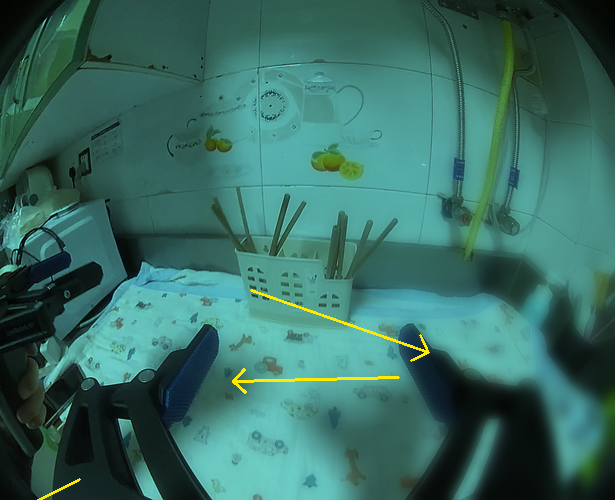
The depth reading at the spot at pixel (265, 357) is 36 centimeters.
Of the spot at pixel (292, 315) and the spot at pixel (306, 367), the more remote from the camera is the spot at pixel (292, 315).
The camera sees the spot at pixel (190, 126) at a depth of 41 centimeters.
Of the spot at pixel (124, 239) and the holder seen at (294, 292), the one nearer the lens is the holder seen at (294, 292).
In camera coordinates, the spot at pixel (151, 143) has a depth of 43 centimeters.
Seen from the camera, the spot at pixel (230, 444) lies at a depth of 22 centimeters.
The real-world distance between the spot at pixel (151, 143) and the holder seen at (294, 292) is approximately 49 centimeters.
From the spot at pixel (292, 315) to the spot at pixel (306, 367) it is 10 centimeters.
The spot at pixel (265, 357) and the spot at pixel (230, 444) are 16 centimeters apart.
